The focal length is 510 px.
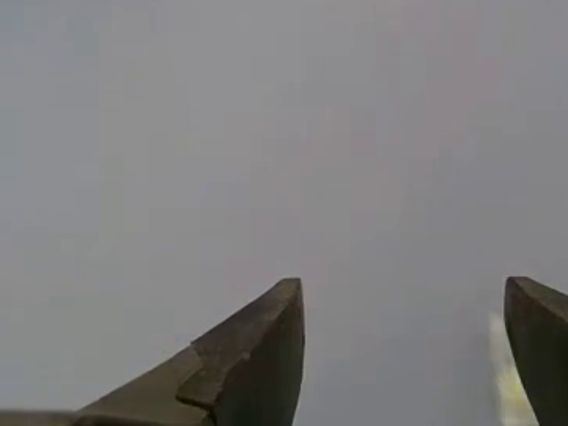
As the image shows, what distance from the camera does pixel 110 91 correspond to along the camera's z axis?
0.763 feet

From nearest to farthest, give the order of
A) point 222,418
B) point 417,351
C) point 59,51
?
1. point 222,418
2. point 417,351
3. point 59,51

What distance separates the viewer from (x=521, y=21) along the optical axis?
0.222 metres

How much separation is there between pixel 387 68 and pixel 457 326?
11.4 centimetres

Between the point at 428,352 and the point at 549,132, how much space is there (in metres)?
0.107

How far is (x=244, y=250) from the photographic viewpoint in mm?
202

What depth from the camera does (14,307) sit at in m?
0.206

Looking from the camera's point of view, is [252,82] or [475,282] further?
[252,82]

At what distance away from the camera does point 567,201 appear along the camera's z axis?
0.193m

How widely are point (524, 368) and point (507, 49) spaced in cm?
17.4

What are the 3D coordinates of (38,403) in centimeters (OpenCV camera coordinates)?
(-8.6, 6.8, 19.3)

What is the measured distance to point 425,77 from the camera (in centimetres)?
21.8

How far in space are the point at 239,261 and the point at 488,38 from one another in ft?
0.485

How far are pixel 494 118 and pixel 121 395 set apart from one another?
191 mm

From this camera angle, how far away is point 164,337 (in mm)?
195

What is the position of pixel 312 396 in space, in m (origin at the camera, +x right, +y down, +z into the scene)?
(0.011, 0.066, 0.181)

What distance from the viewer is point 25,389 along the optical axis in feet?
0.640

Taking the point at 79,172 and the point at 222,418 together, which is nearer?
the point at 222,418

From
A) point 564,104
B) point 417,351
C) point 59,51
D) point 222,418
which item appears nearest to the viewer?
point 222,418

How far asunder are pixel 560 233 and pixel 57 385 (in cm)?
19.8

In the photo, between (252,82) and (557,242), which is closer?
(557,242)

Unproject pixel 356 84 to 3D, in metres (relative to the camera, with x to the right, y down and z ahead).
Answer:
(0.032, -0.056, 0.220)

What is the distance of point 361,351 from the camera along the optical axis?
18.4 cm
